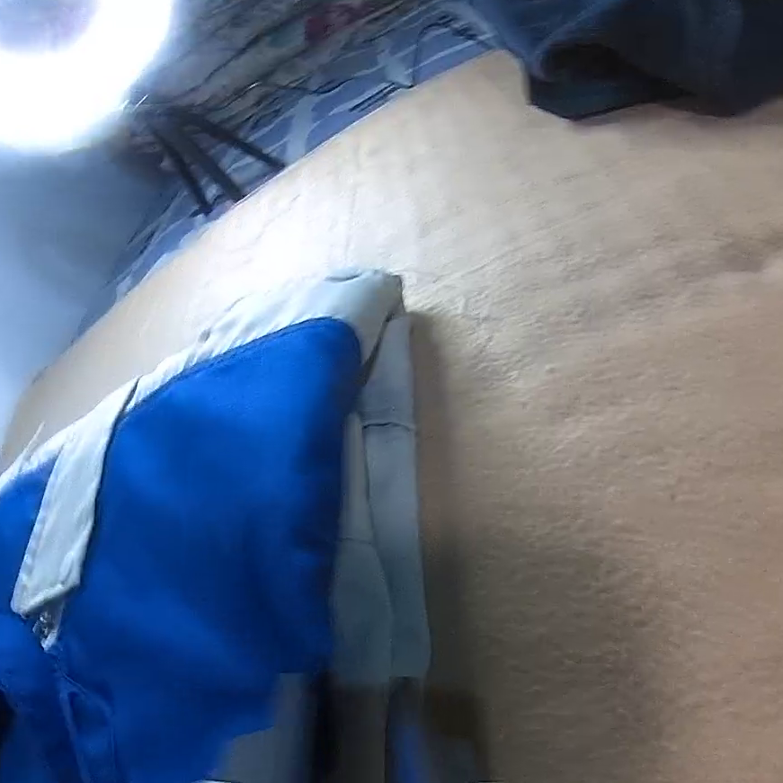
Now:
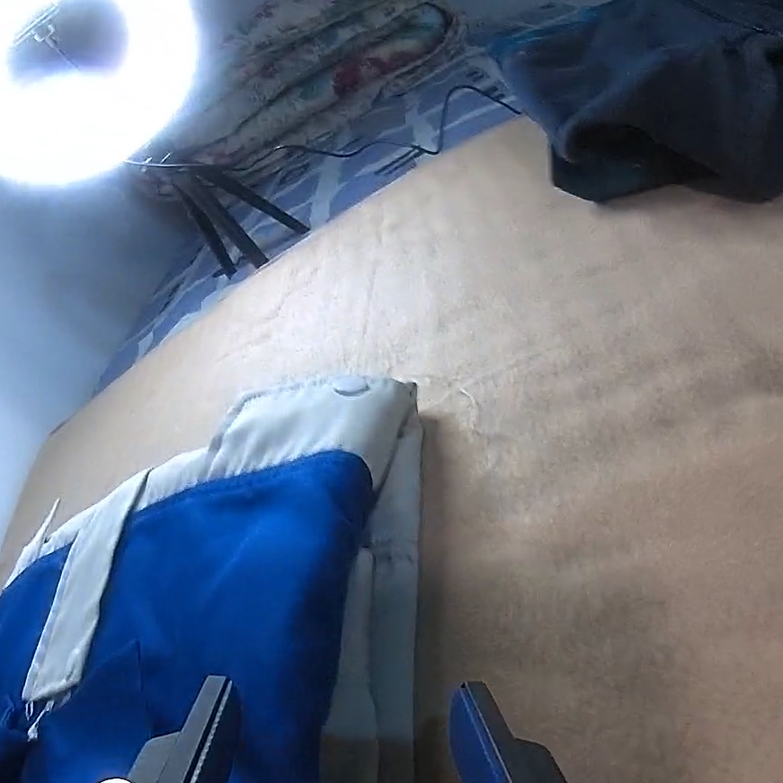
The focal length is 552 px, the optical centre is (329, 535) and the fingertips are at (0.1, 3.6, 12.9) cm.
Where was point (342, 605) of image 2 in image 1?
[341, 460]
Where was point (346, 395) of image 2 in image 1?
[335, 281]
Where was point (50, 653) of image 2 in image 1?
[40, 563]
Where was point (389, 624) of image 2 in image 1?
[391, 488]
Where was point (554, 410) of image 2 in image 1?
[540, 292]
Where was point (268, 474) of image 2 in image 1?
[257, 343]
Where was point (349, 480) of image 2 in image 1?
[341, 342]
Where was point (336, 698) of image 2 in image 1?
[342, 558]
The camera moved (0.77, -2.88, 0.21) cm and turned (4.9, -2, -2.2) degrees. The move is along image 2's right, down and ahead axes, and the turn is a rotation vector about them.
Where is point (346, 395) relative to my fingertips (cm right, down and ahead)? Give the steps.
Match in image 1: (335, 281)
Lens distortion: too large to triangulate
Estimated depth ≈ 22.5 cm
Right of the camera ≈ 0.7 cm
Down from the camera ≈ -5.9 cm
From the fingertips = (right, down, depth) - fingertips = (0.7, -5.9, 22.5) - (0.1, 3.6, 12.9) = (0.6, -9.5, 9.6) cm
Is that point where the fingertips would close? no
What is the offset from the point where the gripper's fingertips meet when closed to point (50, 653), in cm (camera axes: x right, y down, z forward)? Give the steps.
Match in image 1: (40, 563)
Lens distortion: too large to triangulate
Estimated depth ≈ 23.9 cm
Right of the camera ≈ -13.6 cm
Down from the camera ≈ 5.7 cm
From the fingertips = (right, down, depth) - fingertips = (-13.6, 5.7, 23.9) - (0.1, 3.6, 12.9) = (-13.7, 2.1, 11.0) cm
Is that point where the fingertips would close? no
